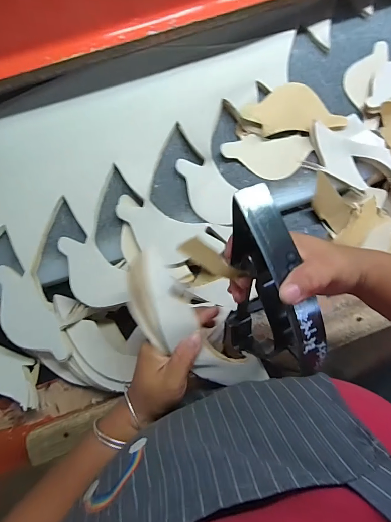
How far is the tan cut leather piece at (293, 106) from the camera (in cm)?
51.9
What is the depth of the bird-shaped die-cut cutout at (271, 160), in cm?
51.8
